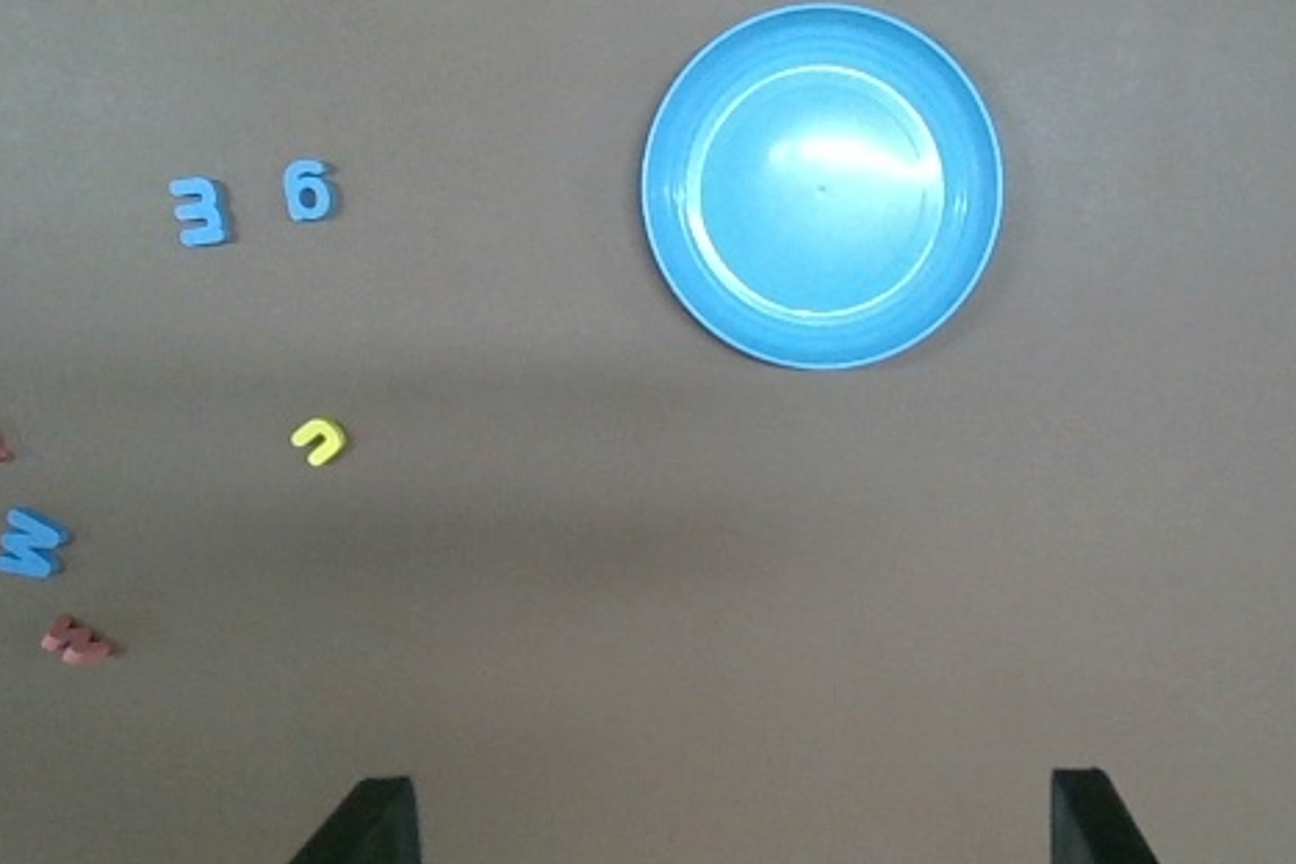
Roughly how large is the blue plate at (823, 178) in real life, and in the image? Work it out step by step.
True size ≈ 19.5 cm
Edge pixels: (822, 4), (822, 366)
Size in pixels = 366 − 4 = 362 px
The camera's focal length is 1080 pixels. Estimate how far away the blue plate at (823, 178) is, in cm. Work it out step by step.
Depth = focal length × true size ÷ size in pixels = 1080 × 19.5 ÷ 362 = 58.2 cm
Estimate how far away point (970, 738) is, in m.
0.66
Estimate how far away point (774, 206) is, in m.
0.60
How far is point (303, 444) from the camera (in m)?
0.62
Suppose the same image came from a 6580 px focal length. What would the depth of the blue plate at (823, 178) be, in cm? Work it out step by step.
Depth = focal length × true size ÷ size in pixels = 6580 × 19.5 ÷ 362 = 354.4 cm
